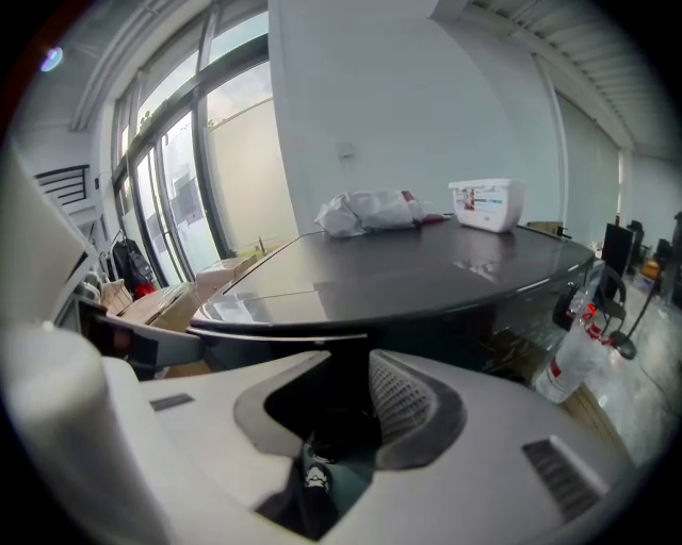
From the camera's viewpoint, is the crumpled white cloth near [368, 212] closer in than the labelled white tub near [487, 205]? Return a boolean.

False

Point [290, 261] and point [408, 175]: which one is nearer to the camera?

point [290, 261]

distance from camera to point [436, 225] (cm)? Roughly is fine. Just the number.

35

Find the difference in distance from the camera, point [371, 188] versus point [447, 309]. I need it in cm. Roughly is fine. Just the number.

77

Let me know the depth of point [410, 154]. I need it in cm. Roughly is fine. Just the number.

78

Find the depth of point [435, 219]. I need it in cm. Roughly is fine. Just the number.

39

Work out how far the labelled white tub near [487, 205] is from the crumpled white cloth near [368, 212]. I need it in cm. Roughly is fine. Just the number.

24

